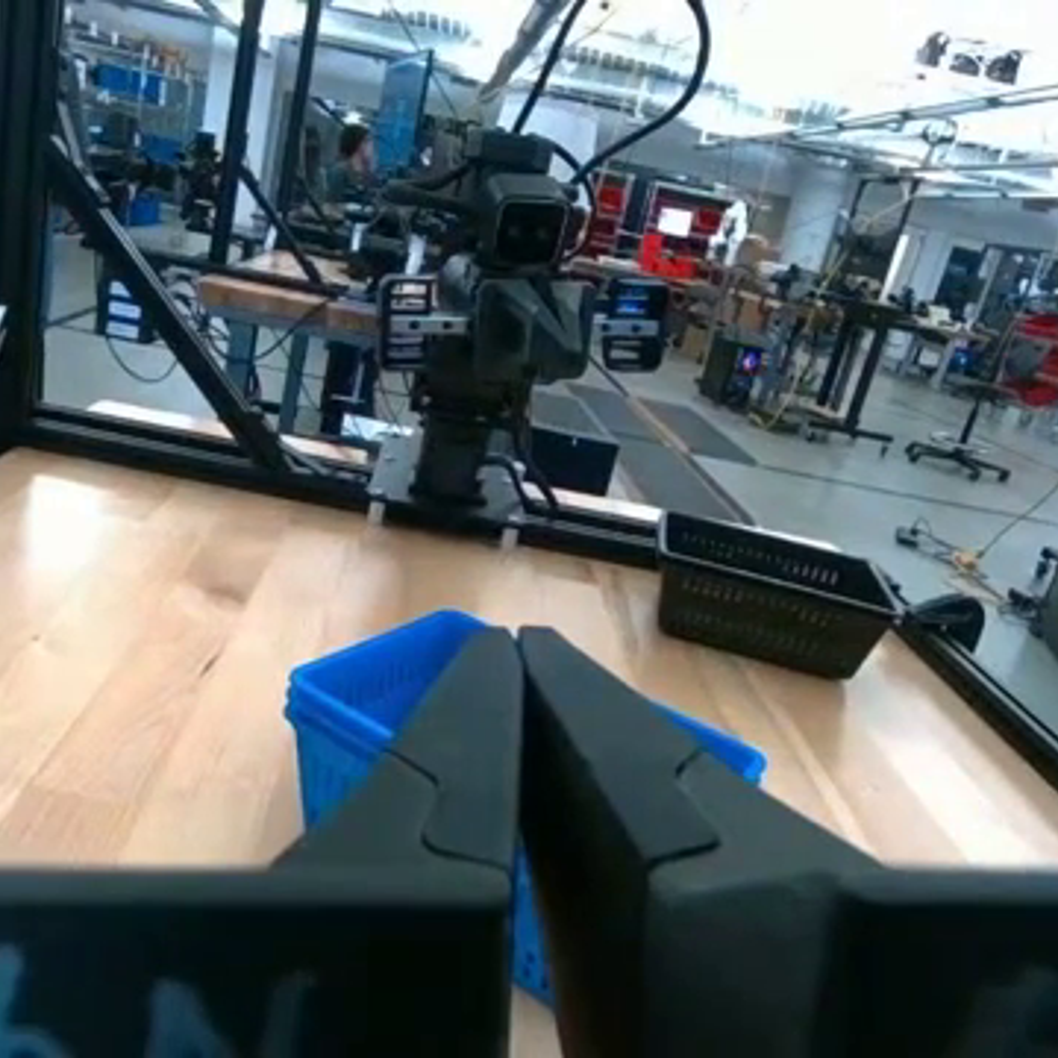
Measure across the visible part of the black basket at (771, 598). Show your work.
Physical size ≈ 14.9 cm
Opposite edges: (663, 567), (886, 631)
Apparent size = sqrt((886 - 663)^2 + (631 - 567)^2) = 232 px
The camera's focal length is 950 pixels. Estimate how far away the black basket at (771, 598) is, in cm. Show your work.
Distance = focal length * physical size / apparent size = 950 * 14.9 / 232 = 61.0 cm
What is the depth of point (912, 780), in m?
0.52
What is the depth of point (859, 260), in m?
5.41
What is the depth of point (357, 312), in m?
1.93
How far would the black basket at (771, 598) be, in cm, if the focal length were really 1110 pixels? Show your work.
Distance = focal length * physical size / apparent size = 1110 * 14.9 / 232 = 71.3 cm
